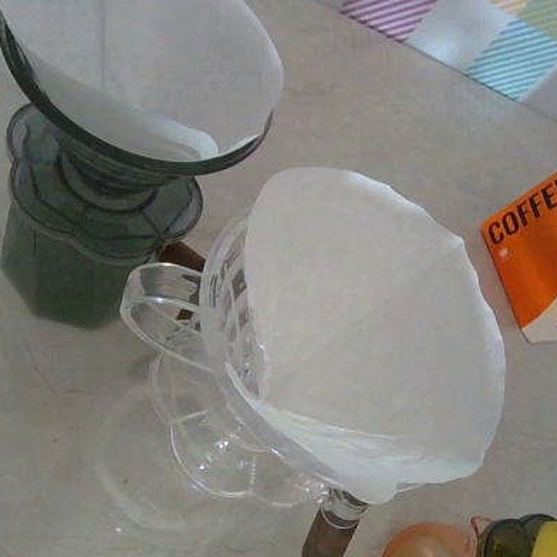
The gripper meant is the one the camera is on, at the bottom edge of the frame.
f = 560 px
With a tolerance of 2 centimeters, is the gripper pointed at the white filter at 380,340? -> No
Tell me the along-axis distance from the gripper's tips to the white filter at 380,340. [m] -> Roughly 0.103 meters
